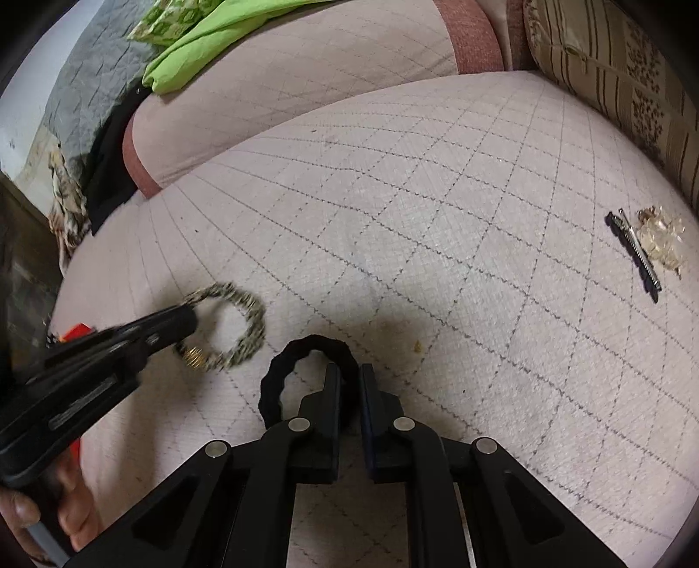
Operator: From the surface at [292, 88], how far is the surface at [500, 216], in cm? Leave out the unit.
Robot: 38.2
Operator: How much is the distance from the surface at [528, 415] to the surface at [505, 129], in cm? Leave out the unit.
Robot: 23.2
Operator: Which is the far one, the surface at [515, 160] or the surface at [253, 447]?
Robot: surface at [515, 160]
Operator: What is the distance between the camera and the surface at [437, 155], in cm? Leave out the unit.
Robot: 17.9
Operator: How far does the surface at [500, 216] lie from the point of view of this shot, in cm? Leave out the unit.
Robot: 13.7
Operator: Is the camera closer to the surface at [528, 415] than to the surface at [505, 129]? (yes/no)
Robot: yes
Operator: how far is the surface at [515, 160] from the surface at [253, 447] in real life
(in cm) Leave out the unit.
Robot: 23.4
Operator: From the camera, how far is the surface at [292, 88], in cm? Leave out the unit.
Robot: 32.0
